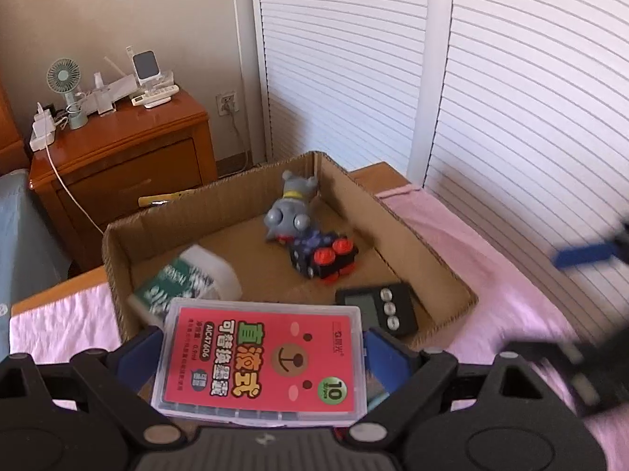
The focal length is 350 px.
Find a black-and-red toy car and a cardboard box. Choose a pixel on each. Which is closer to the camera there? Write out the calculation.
Black-and-red toy car: pixel (325, 256), depth ≈ 30.9 cm
Cardboard box: pixel (223, 215), depth ≈ 38.8 cm
Comparison: 30.9 < 38.8
Closer: black-and-red toy car
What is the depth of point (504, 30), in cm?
35.1
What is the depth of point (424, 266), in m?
0.279
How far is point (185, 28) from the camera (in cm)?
98.8
